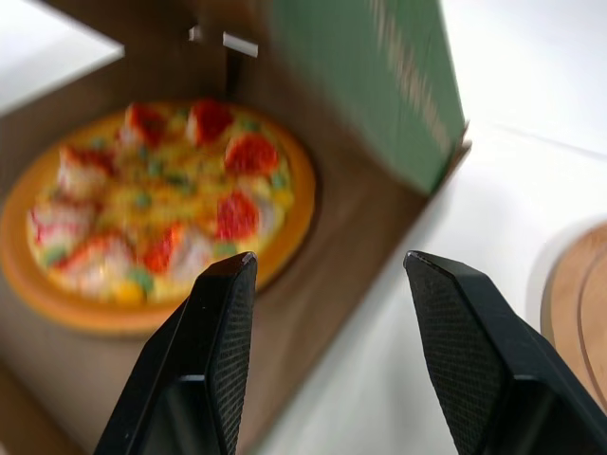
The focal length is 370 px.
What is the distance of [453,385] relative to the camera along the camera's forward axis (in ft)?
0.246

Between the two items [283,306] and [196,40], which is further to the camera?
[196,40]

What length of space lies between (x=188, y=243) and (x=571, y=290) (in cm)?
19.4

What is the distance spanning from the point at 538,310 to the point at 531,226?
0.056 m

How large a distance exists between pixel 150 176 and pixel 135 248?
5.3cm

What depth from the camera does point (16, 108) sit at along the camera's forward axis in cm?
24.2

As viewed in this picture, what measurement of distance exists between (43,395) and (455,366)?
16.9 cm

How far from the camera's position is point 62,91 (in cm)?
24.6

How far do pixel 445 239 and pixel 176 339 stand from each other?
0.571 feet

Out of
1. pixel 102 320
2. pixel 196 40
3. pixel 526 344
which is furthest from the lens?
pixel 196 40

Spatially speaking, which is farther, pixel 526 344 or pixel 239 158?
pixel 239 158

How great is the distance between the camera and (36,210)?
18.6 centimetres

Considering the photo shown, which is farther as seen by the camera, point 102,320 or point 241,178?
point 241,178

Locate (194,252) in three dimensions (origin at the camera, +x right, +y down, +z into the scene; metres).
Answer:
(-0.052, 0.011, 0.174)

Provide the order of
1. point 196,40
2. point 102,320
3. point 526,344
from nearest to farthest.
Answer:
1. point 526,344
2. point 102,320
3. point 196,40

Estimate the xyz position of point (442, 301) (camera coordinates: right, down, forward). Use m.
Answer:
(0.029, 0.016, 0.079)

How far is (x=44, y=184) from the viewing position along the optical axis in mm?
202

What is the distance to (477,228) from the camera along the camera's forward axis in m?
0.214

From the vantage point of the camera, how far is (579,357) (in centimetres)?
16.7

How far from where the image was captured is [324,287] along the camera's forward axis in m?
0.182

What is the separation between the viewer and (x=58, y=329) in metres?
0.173

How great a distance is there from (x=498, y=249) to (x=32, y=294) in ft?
0.767

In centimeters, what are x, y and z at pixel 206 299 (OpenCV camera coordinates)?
(-1.9, 1.4, 7.2)
